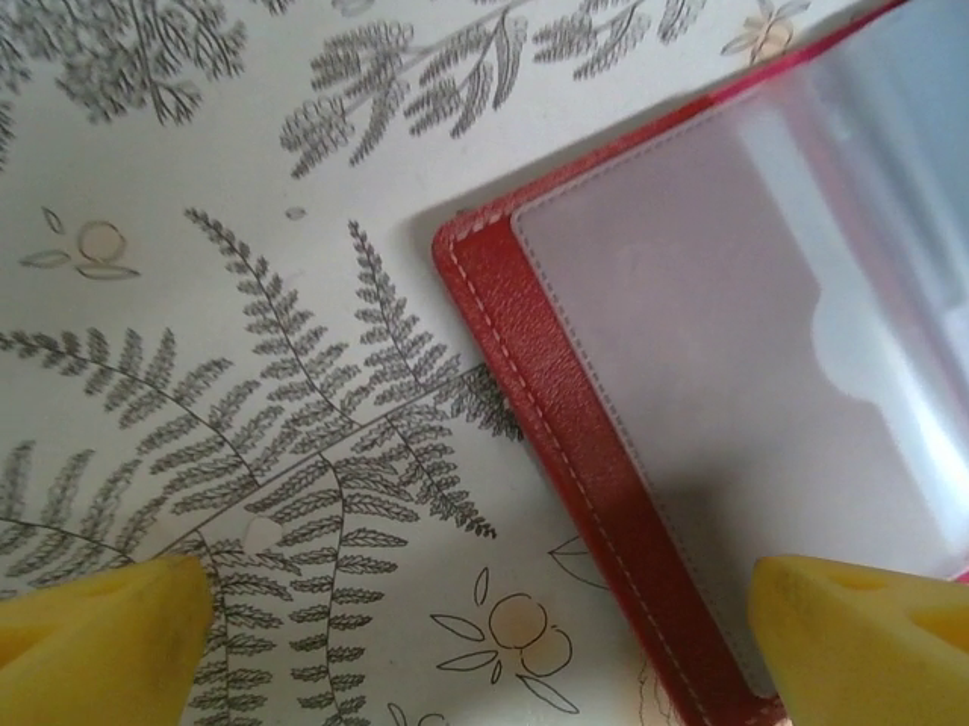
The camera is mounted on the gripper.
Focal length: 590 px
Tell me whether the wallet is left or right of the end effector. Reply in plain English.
Right, no doubt.
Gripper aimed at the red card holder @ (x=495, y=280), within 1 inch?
no
